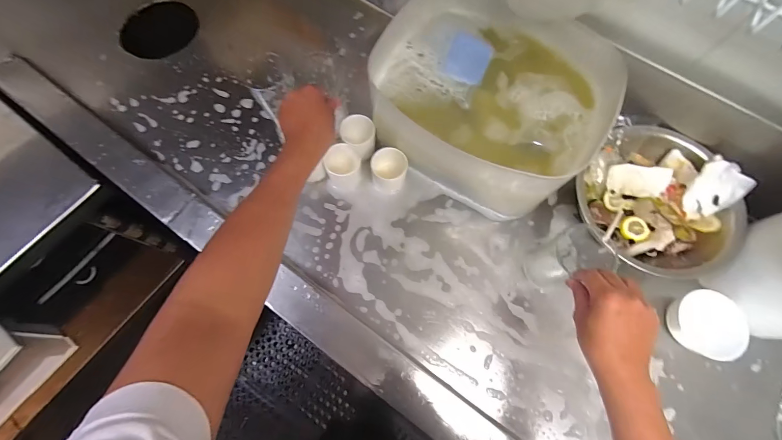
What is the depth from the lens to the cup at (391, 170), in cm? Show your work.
Edges: (389, 147), (389, 193)
Real size across the view ≈ 8.7 cm
Apparent size = 193 − 147 = 46 px
Focal length ≈ 330 px
Distance = focal length × real size / apparent size = 330 × 8.7 / 46 = 62.4 cm
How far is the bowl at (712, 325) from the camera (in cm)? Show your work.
Edges: (665, 325), (748, 325)
Real size across the view ≈ 13.9 cm
Apparent size = 748 − 665 = 83 px
Distance = focal length × real size / apparent size = 330 × 13.9 / 83 = 55.3 cm
